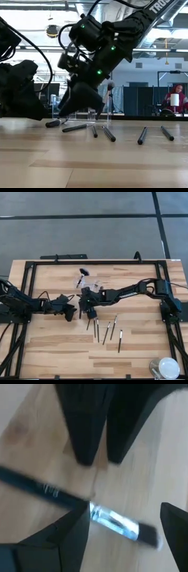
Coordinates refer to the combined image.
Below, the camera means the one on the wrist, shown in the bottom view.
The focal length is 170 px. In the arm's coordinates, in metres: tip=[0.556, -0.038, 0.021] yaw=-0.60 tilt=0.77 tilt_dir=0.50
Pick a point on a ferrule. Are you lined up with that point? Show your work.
Ferrule: pixel (116, 521)
Going straight down, the gripper lands at: (108, 511)
Offset right in the image ≈ 0.007 m
Offset up in the image ≈ -0.006 m
Image right, in the arm's axes = (cos(yaw), sin(yaw)) = (cos(-0.60), sin(-0.60)) = (0.825, -0.565)
Image up, in the arm's axes = (-sin(yaw), cos(yaw)) = (0.565, 0.825)
Move = offset right × image right + offset up × image up = 0.007 × (0.825, -0.565) + (-0.006) × (0.565, 0.825) = (0.002, -0.009) m
Target = tip + move = (0.556, -0.038) + (0.002, -0.009) = (0.558, -0.047) m
Length of the move = √(0.002² + (-0.009)²) = 0.009 m
Lined up (within 0.02 m)? 0.009 < 0.02, so yes
